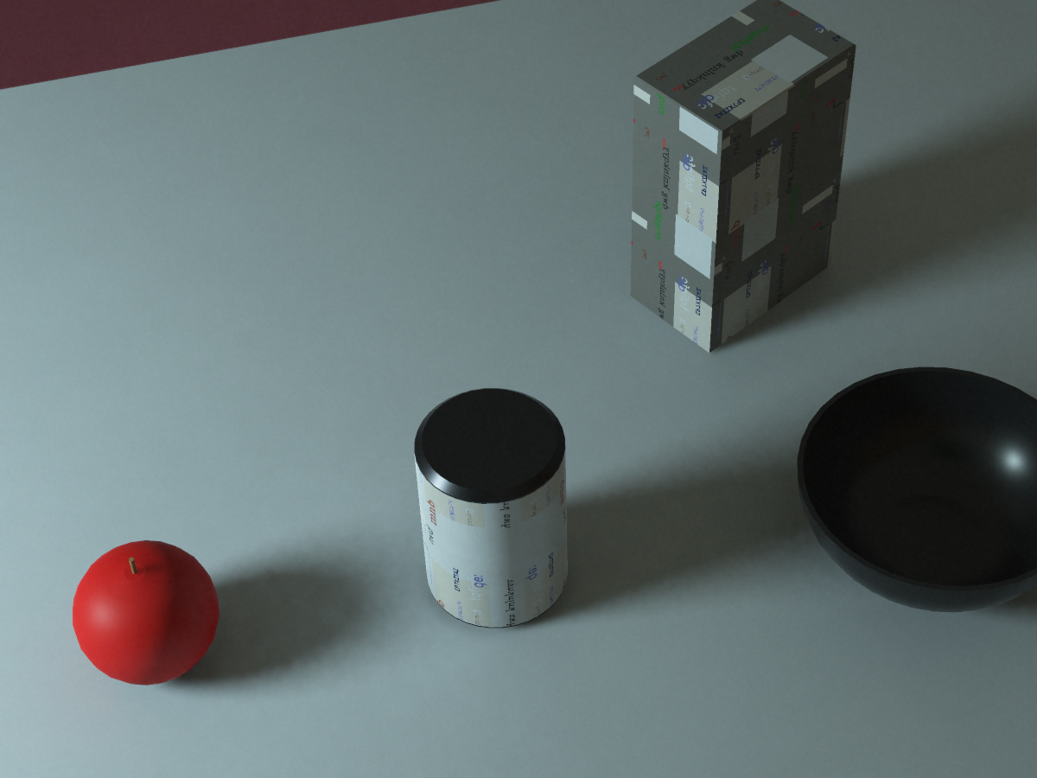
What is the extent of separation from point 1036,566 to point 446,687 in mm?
307

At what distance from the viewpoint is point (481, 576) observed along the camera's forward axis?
101.2 centimetres

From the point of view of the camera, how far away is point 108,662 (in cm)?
99.5

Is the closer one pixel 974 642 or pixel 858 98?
pixel 974 642

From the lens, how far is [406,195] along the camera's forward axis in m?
1.27

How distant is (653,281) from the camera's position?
3.867 feet

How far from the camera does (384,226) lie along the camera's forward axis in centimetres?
125.5

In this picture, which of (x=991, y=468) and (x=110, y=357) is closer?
(x=991, y=468)

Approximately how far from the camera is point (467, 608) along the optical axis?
3.397 feet

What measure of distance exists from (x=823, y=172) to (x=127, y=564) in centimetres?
44.7

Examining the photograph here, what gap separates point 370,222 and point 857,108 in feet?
1.07

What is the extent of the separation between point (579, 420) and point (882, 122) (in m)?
0.32

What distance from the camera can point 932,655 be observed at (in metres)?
1.03

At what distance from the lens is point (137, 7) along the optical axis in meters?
2.42

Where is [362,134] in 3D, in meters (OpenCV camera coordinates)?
(-0.101, -0.165, 1.315)

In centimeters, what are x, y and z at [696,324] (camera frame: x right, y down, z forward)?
(10.3, -3.7, 116.8)

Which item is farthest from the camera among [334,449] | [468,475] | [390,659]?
[334,449]
